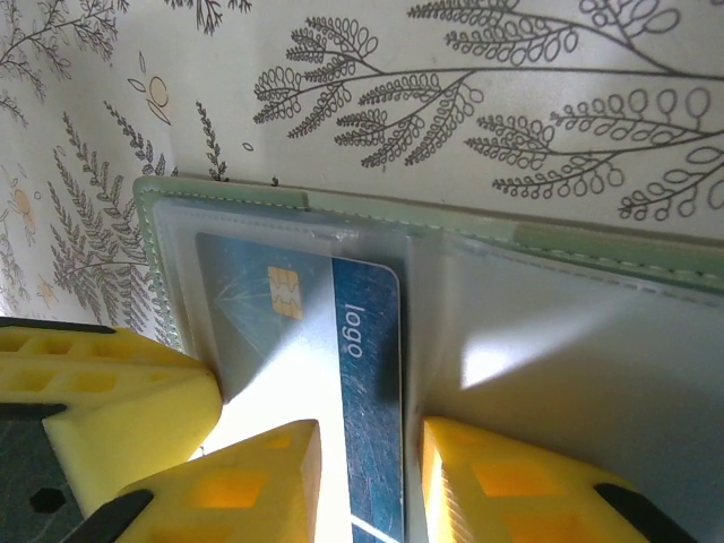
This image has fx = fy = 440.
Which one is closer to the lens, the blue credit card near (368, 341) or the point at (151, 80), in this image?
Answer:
blue credit card near (368, 341)
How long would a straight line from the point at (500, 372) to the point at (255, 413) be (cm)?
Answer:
7.4
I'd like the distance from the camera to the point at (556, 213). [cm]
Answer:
6.7
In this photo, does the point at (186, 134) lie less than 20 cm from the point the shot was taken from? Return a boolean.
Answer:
true
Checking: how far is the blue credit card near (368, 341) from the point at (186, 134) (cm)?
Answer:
7.0
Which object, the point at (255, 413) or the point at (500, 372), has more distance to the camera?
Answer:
point at (255, 413)
